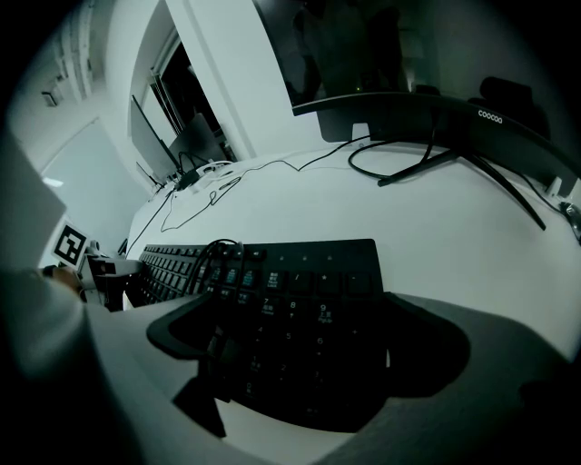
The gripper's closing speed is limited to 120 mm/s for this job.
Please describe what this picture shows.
A wide-angle view from a gripper shows a black keyboard on a white desk, with a monitor and several cables behind it and an opening in the white wall to the left.
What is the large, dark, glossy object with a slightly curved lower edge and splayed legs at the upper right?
It is a computer monitor on a stand.
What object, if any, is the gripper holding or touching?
Apparently a black keyboard
The keyboard @ [182, 262] is it farther from camera than point [279, 187]? Reply YES or NO.
NO
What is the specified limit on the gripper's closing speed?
120 mm/s
Compare the depth of point [280, 219] and point [312, 163]; which is closer to the camera?
point [280, 219]
